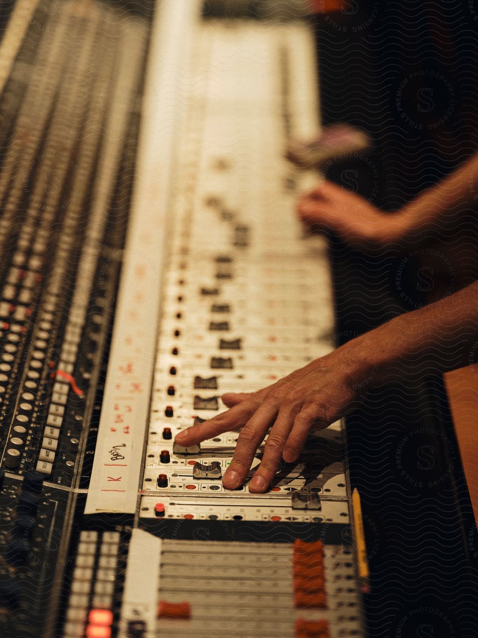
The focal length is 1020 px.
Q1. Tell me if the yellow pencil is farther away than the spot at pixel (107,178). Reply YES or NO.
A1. NO

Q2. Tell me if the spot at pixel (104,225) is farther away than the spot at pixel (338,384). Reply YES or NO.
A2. YES

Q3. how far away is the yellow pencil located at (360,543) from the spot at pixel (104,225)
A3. 21.8 inches

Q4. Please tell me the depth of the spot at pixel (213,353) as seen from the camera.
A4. 44.7 inches

